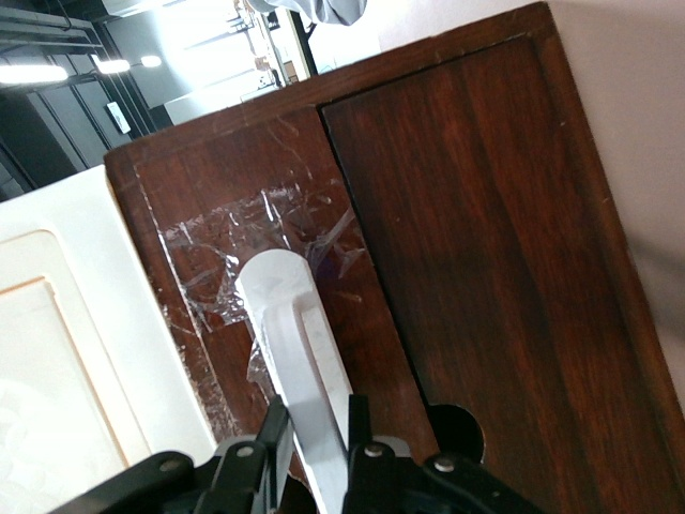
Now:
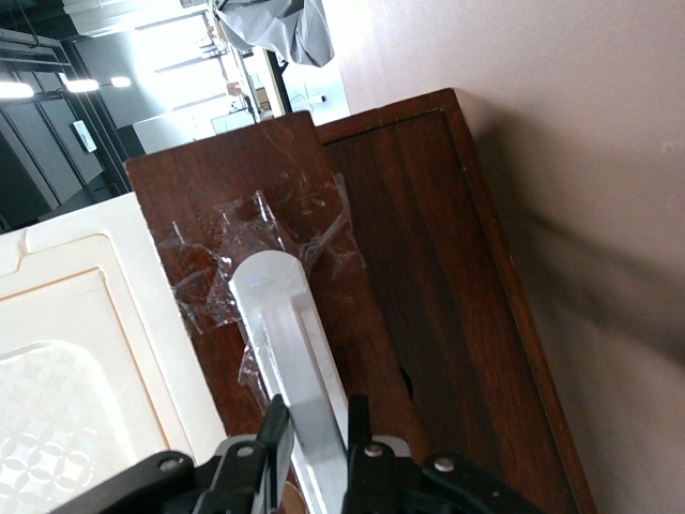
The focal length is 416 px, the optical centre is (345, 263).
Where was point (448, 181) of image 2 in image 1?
[540, 143]
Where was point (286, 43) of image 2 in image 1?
[311, 2]
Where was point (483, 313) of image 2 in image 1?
[586, 333]
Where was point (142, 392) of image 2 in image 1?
[112, 445]
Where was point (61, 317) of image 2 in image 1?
out of view
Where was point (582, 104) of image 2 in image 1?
out of view
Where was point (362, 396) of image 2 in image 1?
on the gripper
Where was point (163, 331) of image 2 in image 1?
[136, 364]
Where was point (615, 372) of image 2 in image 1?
out of view
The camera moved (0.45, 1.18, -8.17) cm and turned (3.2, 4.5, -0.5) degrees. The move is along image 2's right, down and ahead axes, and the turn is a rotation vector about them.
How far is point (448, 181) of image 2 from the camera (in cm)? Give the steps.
In image 1: (540, 143)
Lens distortion: small
With the camera's turn undone = (540, 143) rotated by (-3.2, -4.5, 0.5) degrees = (500, 173)
Parallax in x = 500 - 448 = 52 px
Pixels from centre = 500 - 345 = 155 px
Depth = (focal length · move right - pixels from centre · move ahead) / parallax = (416 · 0.45 - 155 · (-8.17)) / 52 = (187.2 - (-1266.35)) / 52 = 1453.55 / 52 = 28.0 cm
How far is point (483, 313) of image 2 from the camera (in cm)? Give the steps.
In image 1: (586, 333)
Lens distortion: small
With the camera's turn undone = (586, 333) rotated by (-3.2, -4.5, 0.5) degrees = (546, 356)
Parallax in x = 546 - 483 = 63 px
Pixels from centre = 546 - 345 = 201 px
Depth = (focal length · move right - pixels from centre · move ahead) / parallax = (416 · 0.45 - 201 · (-8.17)) / 63 = (187.2 - (-1642.17)) / 63 = 1829.37 / 63 = 29.0 cm
